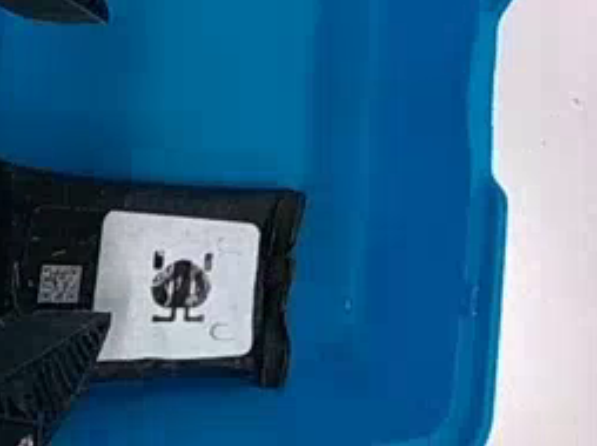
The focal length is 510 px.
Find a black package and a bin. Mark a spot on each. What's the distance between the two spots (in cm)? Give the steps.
Black package: at (168, 254), depth: about 20.2 cm
Bin: at (285, 66), depth: about 25.9 cm
Gap across the image: about 9.7 cm
Depth gap = 25.9 - 20.2 = 5.7 cm
Total distance = sqrt(gap across the image^2 + depth gap^2) = sqrt(9.7^2 + 5.7^2) = 11.3 cm
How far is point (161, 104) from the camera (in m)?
0.23
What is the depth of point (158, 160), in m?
0.23
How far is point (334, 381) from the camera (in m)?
0.24
